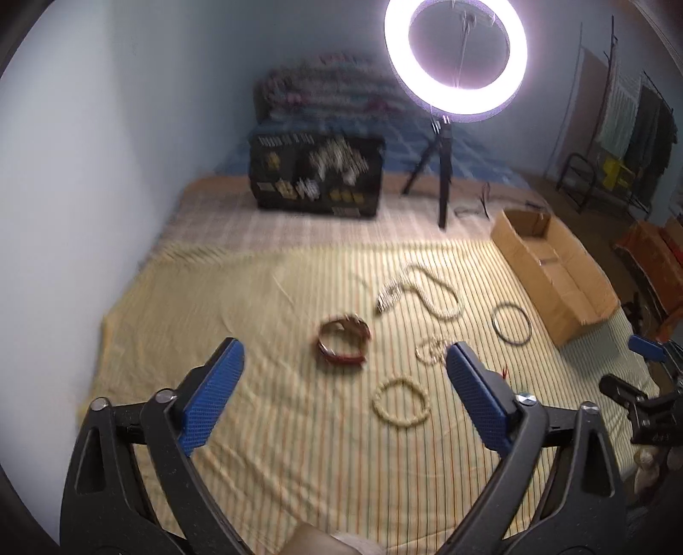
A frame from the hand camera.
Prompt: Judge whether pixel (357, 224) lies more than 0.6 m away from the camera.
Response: no

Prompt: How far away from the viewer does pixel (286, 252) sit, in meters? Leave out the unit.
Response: 0.388

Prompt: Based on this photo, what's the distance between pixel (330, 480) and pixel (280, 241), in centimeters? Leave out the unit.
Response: 33.8

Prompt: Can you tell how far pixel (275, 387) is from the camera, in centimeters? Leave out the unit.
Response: 25.1

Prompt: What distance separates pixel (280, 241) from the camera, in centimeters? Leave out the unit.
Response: 40.8

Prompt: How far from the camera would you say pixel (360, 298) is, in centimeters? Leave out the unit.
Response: 33.8

